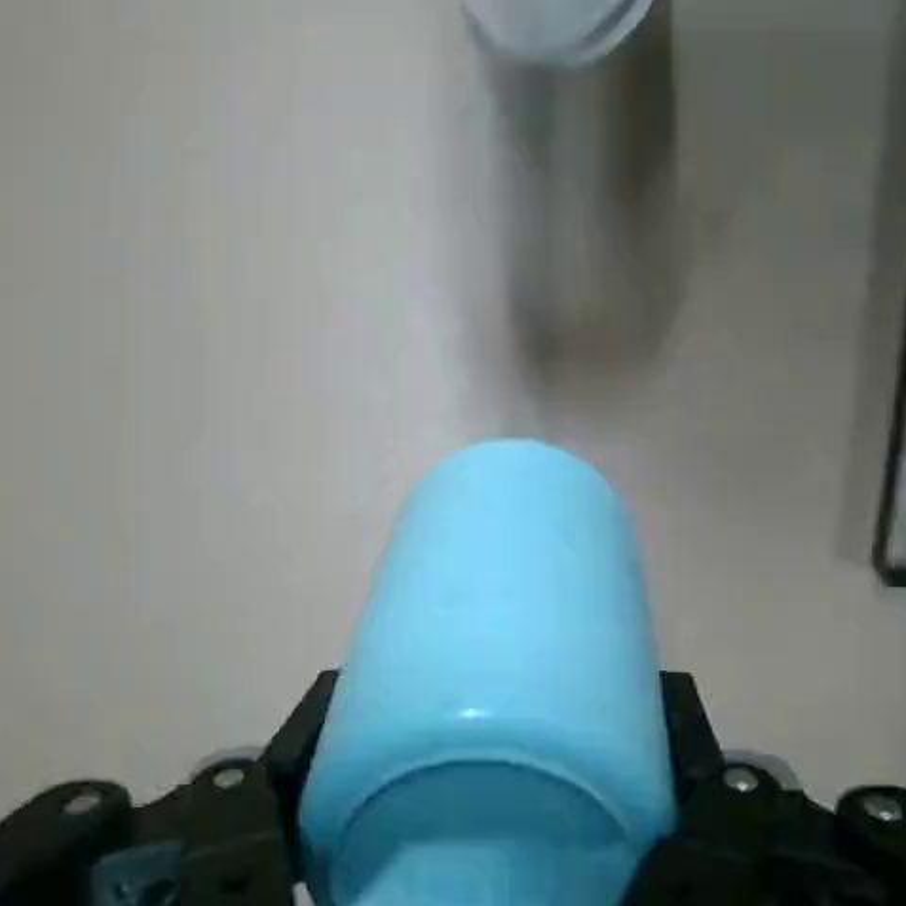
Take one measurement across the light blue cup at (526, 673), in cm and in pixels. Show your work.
True size ~ 5.1 cm
Opposite edges: (344, 673), (656, 673)
Size in pixels = 656 - 344 = 312 px
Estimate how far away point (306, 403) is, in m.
0.31
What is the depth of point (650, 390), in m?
0.30
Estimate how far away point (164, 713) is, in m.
0.36
